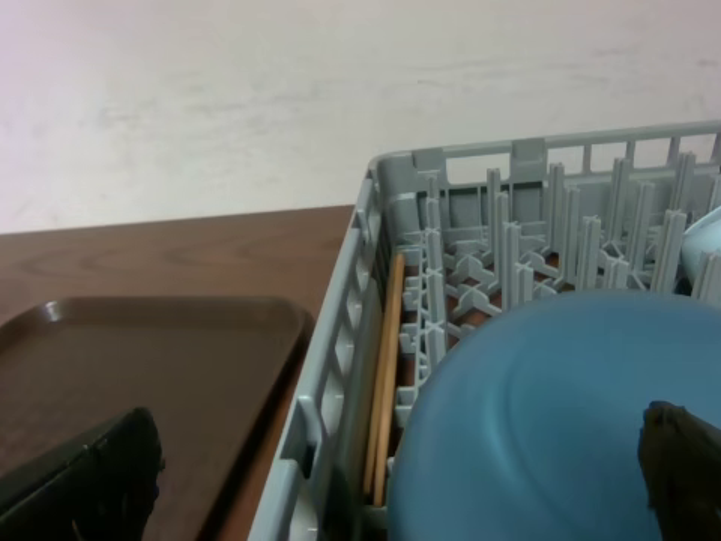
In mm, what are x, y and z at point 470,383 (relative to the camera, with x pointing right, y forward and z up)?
(41, 177, -42)

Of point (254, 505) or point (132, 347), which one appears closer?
point (254, 505)

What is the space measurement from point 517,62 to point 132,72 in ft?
1.45

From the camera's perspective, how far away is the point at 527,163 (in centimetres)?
45.4

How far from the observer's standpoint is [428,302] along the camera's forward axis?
36.7cm

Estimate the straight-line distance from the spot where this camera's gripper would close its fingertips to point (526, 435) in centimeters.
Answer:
7.8

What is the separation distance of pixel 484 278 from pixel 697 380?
266mm

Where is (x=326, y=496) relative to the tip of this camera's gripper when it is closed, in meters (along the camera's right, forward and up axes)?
(-0.020, 0.119, -0.064)

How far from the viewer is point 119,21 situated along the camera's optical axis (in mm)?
556

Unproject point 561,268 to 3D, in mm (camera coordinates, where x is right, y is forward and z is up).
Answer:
(169, 400, 2)

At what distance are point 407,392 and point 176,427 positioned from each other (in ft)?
0.52

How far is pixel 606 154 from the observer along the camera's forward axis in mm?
464

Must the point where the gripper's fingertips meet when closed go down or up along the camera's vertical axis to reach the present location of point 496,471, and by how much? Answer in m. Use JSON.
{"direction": "down", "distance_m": 0.027}

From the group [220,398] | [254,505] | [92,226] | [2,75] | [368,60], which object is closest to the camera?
[254,505]

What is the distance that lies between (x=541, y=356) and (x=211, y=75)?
52.7 centimetres

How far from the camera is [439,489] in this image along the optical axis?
0.15 metres

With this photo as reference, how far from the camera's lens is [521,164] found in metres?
0.46

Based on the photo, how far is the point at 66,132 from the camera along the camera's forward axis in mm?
634

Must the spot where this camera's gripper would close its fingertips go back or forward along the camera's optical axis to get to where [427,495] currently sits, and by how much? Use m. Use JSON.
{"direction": "forward", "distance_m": 0.059}

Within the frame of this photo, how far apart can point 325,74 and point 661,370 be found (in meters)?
0.48

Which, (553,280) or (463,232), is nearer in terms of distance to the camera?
(553,280)

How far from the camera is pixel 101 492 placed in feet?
0.27

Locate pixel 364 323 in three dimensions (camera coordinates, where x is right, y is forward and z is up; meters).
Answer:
(0.003, 0.313, -0.034)

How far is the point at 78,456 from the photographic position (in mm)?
77

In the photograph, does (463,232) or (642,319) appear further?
(463,232)

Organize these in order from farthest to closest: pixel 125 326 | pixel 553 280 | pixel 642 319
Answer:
1. pixel 125 326
2. pixel 553 280
3. pixel 642 319

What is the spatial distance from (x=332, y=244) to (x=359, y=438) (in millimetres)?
301
